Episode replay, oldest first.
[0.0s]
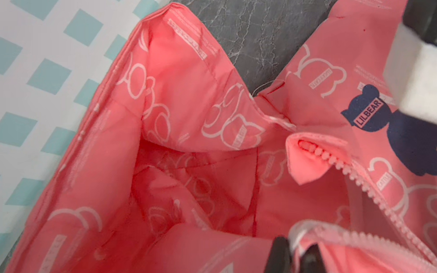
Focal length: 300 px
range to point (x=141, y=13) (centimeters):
40.3
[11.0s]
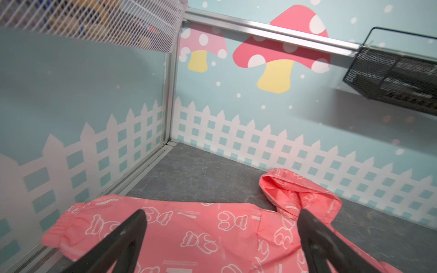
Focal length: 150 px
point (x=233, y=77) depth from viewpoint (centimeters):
53.1
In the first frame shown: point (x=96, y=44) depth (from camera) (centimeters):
38.7
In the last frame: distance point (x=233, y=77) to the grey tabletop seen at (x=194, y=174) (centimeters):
33.3
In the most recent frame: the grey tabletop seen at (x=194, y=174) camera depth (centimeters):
47.6
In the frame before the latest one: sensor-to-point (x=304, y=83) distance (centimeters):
23.2
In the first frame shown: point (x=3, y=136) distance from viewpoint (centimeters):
37.0
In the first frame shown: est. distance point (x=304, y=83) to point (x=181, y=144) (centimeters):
10.8
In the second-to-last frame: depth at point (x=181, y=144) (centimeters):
25.2
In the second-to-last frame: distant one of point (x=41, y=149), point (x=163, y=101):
point (x=41, y=149)
